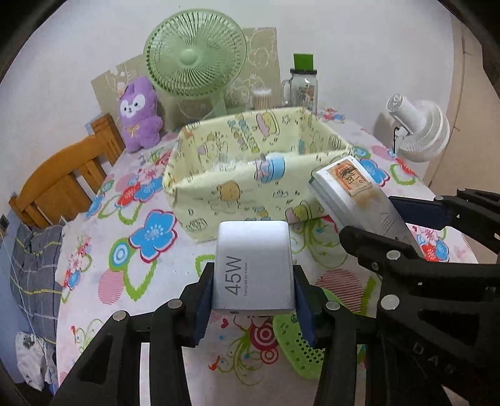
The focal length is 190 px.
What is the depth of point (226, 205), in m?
0.188
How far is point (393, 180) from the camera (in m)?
0.275
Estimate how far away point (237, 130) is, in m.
0.275
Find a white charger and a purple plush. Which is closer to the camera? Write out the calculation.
White charger: pixel (254, 265), depth ~ 10.4 cm
Purple plush: pixel (141, 124), depth ~ 41.8 cm
Depths: 10.4 < 41.8
Answer: white charger
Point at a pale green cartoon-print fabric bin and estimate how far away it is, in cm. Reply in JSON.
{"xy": [249, 165], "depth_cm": 16.2}
